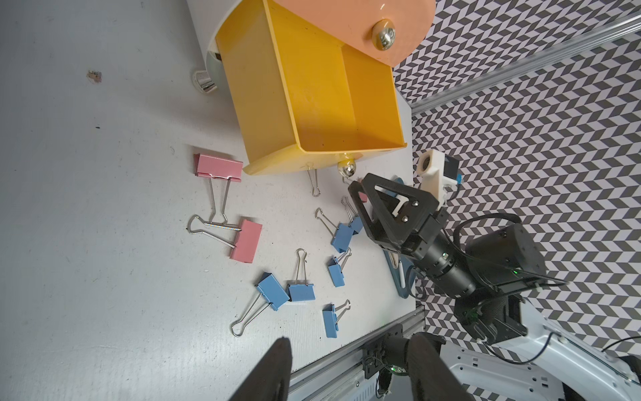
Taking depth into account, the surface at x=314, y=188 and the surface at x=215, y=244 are 8 inches apart.
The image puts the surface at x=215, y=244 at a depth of 11 inches.
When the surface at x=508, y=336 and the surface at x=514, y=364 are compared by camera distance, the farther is the surface at x=514, y=364.
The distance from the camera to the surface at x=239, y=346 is 12 inches.
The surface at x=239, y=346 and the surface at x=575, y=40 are 42 inches apart.
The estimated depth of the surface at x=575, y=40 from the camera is 25 inches.
